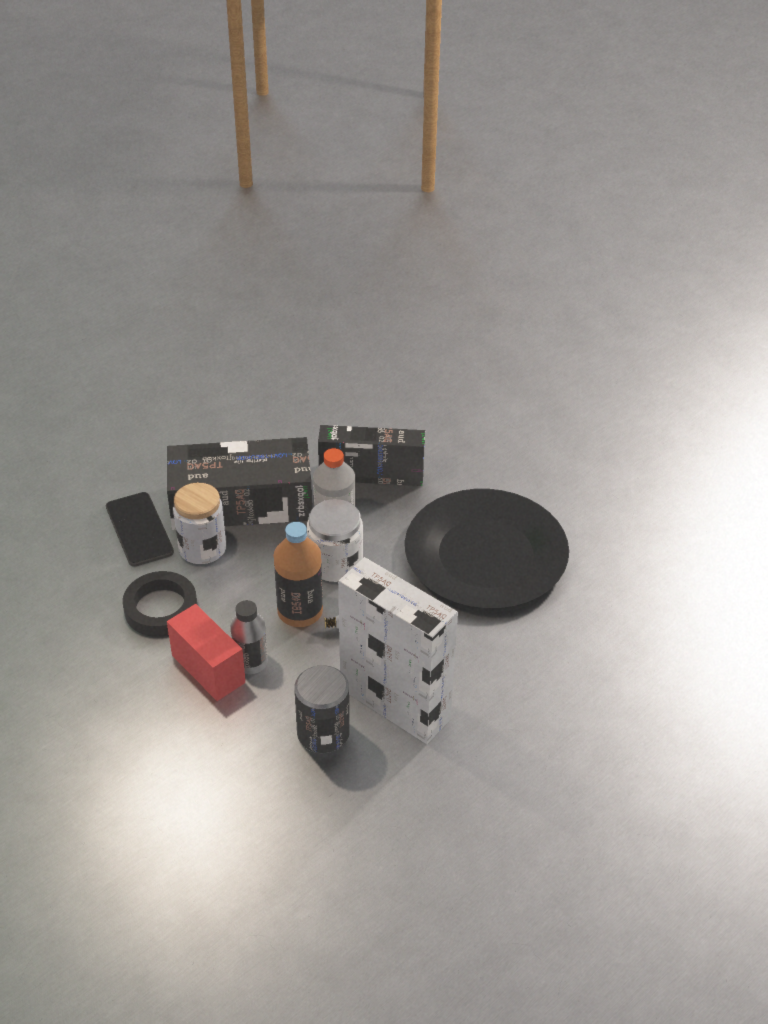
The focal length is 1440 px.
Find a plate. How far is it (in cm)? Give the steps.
Pixel: (486, 548)
Edge pixels: (405, 548), (568, 548)
Apparent size = 568 - 405 = 163 px
Real size ~ 25.5 cm
Distance = focal length * real size / apparent size = 1440 * 25.5 / 163 = 225.3 cm
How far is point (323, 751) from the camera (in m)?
1.99
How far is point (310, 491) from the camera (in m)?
2.27
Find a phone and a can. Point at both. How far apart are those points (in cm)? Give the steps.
Phone: at (139, 529), depth ~ 229.1 cm
Can: at (322, 709), depth ~ 192.5 cm
Difference in the image plane ~ 38.7 cm
Depth difference = 229.1 - 192.5 = 36.6 cm
Straight-line distance = sqrt(difference in the image plane**2 + depth difference**2) = sqrt(38.7**2 + 36.6**2) = 53.3 cm
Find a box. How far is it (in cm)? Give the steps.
Pixel: (377, 453)
Edge pixels: (369, 482), (372, 427)
Apparent size = sqrt((372 - 369)**2 + (482 - 427)**2) = 55 px
Real size ~ 9.4 cm
Distance = focal length * real size / apparent size = 1440 * 9.4 / 55 = 246.1 cm
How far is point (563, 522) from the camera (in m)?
2.32
